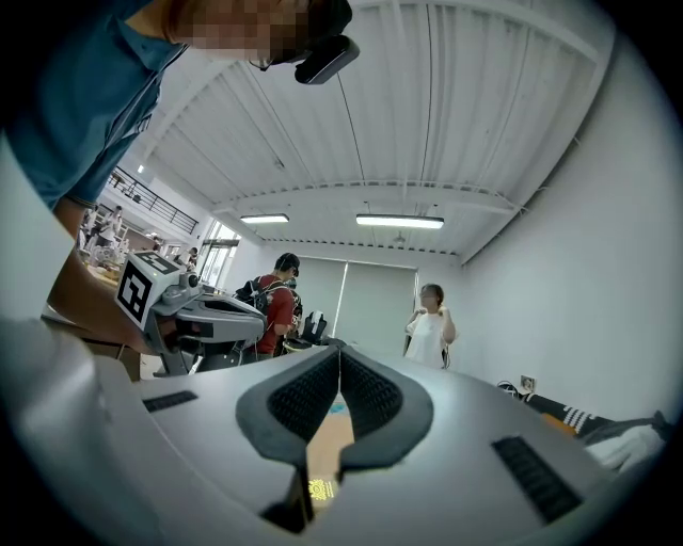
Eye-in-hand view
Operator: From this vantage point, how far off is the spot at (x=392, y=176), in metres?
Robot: 1.8
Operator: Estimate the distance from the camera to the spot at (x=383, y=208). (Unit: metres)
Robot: 2.4
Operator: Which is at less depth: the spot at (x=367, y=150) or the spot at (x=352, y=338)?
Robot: spot at (x=367, y=150)
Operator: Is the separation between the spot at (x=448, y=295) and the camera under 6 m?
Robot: Yes
